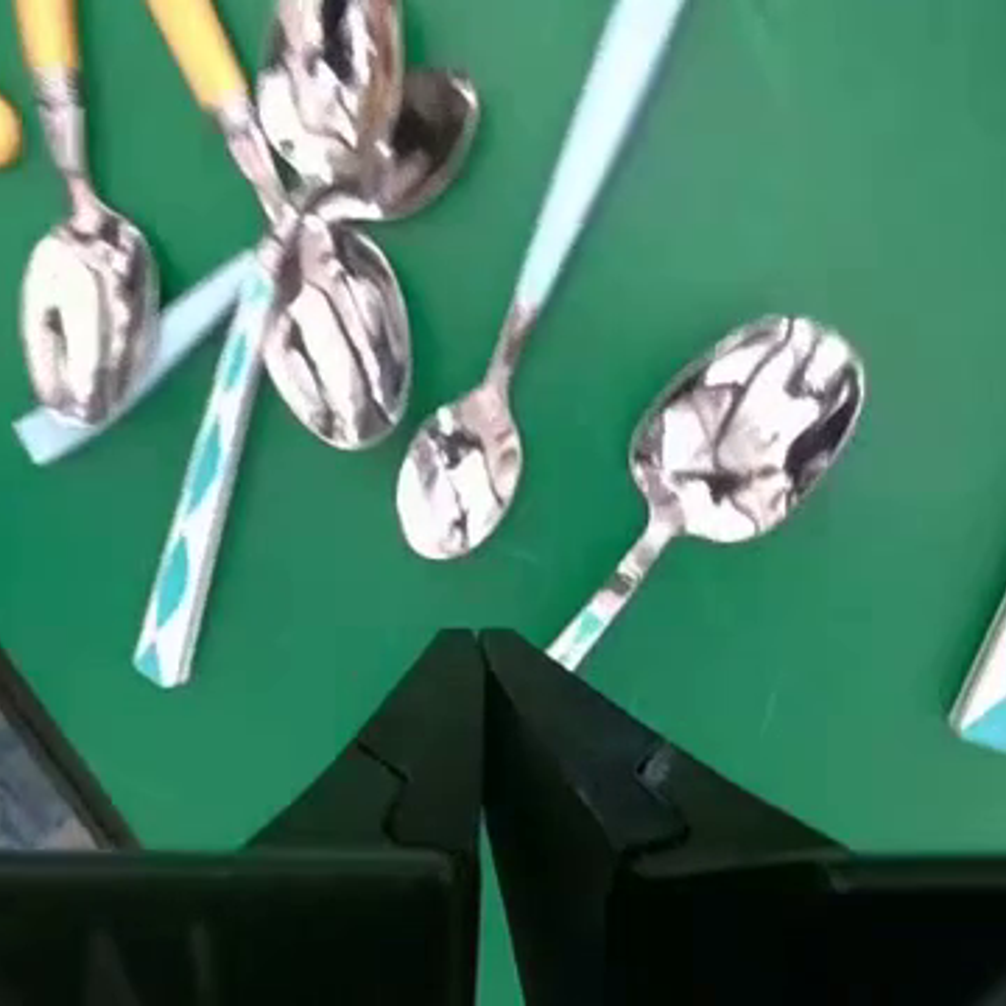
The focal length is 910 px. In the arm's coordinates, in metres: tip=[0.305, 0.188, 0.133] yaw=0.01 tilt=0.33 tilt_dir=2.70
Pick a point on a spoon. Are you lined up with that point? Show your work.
Spoon: pixel (744, 431)
Going straight down, the gripper lands at: (577, 474)
Offset right in the picture ≈ 0.038 m
Offset up in the picture ≈ 0.015 m
Picture right, in the arm's axes = (cos(yaw), sin(yaw)) = (cos(0.01), sin(0.01)) = (1.000, 0.010)
Picture up, in the arm's axes = (-sin(yaw), cos(yaw)) = (-0.010, 1.000)
Move = offset right × picture right + offset up × picture up = 0.038 × (1.000, 0.010) + 0.015 × (-0.010, 1.000) = (0.038, 0.015) m
Goal = tip + move = (0.305, 0.188) + (0.038, 0.015) = (0.343, 0.203) m
Length of the move = √(0.038² + 0.015²) = 0.041 m
Lined up (within 0.02 m)? 0.041 ≥ 0.02, so no
